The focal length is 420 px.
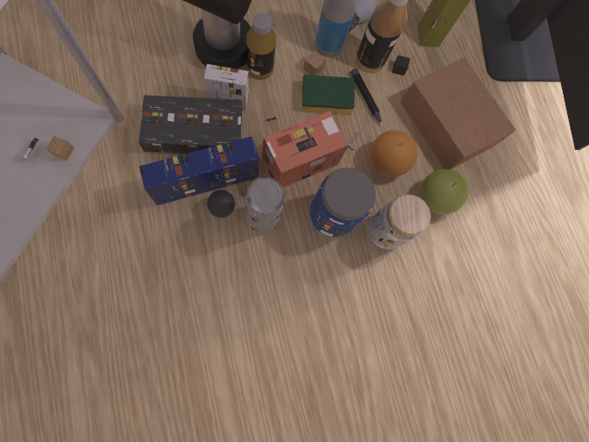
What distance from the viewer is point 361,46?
753 mm

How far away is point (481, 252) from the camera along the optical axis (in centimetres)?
72.9

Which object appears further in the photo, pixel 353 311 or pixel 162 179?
pixel 353 311

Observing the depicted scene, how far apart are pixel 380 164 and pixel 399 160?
3.0cm

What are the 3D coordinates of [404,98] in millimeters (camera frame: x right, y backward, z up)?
(197, -766, 221)

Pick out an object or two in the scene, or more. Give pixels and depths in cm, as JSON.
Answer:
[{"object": "box", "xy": [456, 114], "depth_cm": 71.3}, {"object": "bottle", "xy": [260, 47], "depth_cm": 68.0}, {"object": "block", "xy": [315, 63], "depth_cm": 75.3}, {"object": "marker", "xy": [365, 95], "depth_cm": 76.5}]

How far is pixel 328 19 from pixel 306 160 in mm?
254

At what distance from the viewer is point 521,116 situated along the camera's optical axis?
0.802 meters

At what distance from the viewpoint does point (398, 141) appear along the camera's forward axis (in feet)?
2.242

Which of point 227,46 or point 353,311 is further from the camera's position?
point 227,46

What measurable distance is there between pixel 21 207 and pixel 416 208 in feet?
2.033

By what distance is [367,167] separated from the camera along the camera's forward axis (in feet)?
2.446

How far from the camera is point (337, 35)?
733mm

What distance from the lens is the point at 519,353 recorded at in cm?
69.4

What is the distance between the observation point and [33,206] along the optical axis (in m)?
0.656

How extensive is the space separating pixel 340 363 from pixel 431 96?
0.464m

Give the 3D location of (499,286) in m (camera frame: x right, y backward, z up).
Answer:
(0.340, -0.718, -0.109)

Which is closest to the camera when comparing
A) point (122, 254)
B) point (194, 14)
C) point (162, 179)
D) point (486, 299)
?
point (162, 179)
